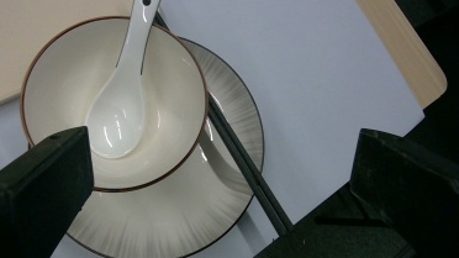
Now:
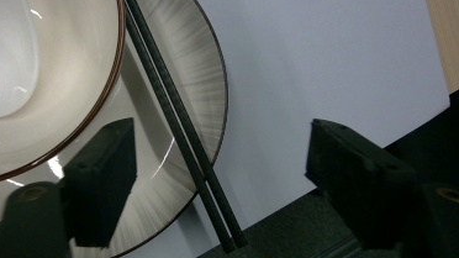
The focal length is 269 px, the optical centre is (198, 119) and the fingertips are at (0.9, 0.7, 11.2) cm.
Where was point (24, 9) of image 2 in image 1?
[139, 88]
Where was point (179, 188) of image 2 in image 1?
[239, 195]
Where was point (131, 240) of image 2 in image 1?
[213, 234]
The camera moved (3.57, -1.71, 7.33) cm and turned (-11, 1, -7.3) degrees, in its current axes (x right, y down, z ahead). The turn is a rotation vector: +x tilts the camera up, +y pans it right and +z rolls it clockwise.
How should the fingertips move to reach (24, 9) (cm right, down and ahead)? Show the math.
In image 1: (139, 88)
Lens distortion: small
Corrected for the turn = (139, 88) rotated by (11, -1, 7.3) degrees = (139, 26)
Shift in x = 139 - 24 = 115 px
Pixels from centre = 139 - 198 = -59 px
Depth = (focal length * move right - pixels from centre * move ahead) / shift = (269 * 3.57 - (-59) * 7.33) / 115 = (960.33 - (-432.47)) / 115 = 1392.8 / 115 = 12.1 cm
Right of the camera = (x - centre x) * depth / focal length = (24 - 198) * 12.1 / 269 = -7.8 cm
Down from the camera = (y - centre y) * depth / focal length = (9 - 119) * 12.1 / 269 = -4.9 cm
From the fingertips = (right, down, depth) - fingertips = (-7.8, -4.9, 12.1) - (0.9, 0.7, 11.2) = (-8.7, -5.6, 0.9) cm
Between the fingers? no
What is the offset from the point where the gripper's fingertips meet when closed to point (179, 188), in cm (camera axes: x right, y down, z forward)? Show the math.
In image 1: (239, 195)
Lens distortion: small
Corrected for the turn = (239, 195) rotated by (11, -1, 7.3) degrees = (226, 146)
Shift in x = 226 - 179 = 47 px
Pixels from centre = 226 - 198 = 28 px
Depth = (focal length * move right - pixels from centre * move ahead) / shift = (269 * 3.57 - 28 * 7.33) / 47 = (960.33 - 205.24) / 47 = 755.09 / 47 = 16.1 cm
Right of the camera = (x - centre x) * depth / focal length = (179 - 198) * 16.1 / 269 = -1.1 cm
Down from the camera = (y - centre y) * depth / focal length = (188 - 119) * 16.1 / 269 = 4.1 cm
From the fingertips = (right, down, depth) - fingertips = (-1.1, 4.1, 16.1) - (0.9, 0.7, 11.2) = (-2.0, 3.4, 4.9) cm
Between the fingers? no
